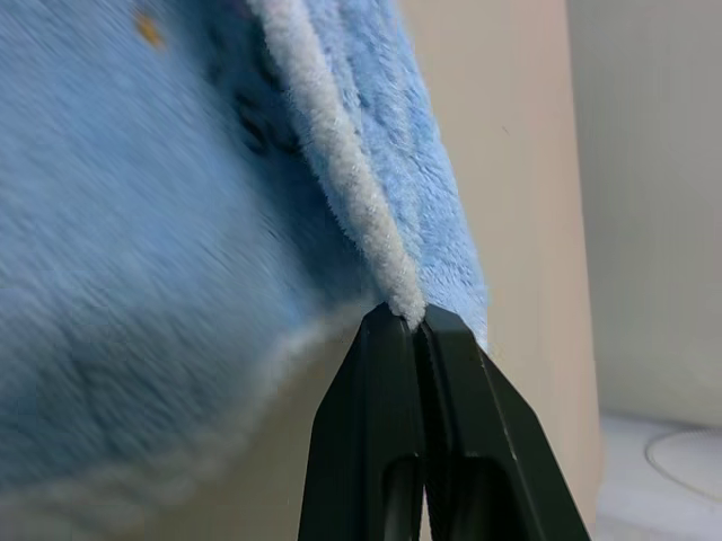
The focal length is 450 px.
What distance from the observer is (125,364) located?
6.6cm

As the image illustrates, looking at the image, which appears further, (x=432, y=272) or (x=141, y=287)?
(x=432, y=272)

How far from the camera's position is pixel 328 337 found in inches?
4.04

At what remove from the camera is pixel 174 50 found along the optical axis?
74mm

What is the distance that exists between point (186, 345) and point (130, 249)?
0.057 ft

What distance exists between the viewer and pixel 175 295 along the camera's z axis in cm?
7.1

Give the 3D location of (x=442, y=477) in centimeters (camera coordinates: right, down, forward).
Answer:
(1.3, 3.0, 6.4)

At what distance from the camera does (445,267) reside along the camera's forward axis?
0.114m

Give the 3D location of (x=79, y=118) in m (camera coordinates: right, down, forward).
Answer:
(-0.041, -0.023, 0.065)

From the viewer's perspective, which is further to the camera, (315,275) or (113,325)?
(315,275)

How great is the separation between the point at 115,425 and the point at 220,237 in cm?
3.4

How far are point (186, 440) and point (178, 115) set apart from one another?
2.12 inches

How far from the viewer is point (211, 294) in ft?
0.248

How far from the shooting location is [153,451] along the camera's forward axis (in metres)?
0.069

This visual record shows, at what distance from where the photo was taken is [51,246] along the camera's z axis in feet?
0.199

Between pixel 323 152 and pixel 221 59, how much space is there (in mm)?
24

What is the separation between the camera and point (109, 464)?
0.066m

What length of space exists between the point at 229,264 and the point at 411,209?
0.044m

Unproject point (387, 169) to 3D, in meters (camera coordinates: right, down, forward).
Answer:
(0.007, -0.022, 0.096)

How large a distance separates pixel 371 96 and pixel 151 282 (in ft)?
0.192
